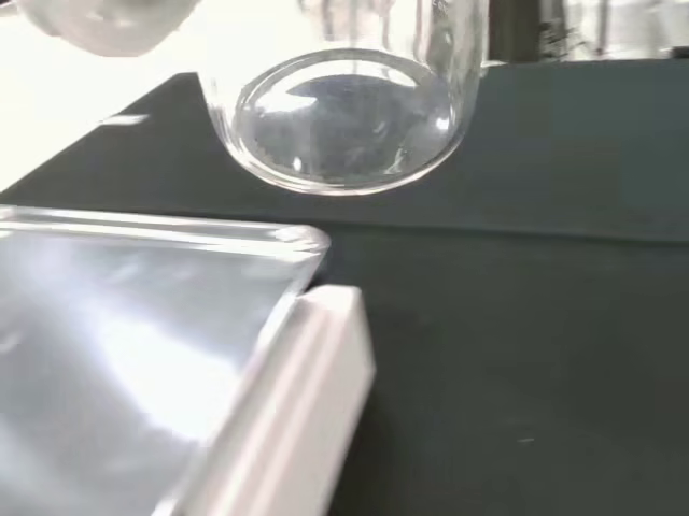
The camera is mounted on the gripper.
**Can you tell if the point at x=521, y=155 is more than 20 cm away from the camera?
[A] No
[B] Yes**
B

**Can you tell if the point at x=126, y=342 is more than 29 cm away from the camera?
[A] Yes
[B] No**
B

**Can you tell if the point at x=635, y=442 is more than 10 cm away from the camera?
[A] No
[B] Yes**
B

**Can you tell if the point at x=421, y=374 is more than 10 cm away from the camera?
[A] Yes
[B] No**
A

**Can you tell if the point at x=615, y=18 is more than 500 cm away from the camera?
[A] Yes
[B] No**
B

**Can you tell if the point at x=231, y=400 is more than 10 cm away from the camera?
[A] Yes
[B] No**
A

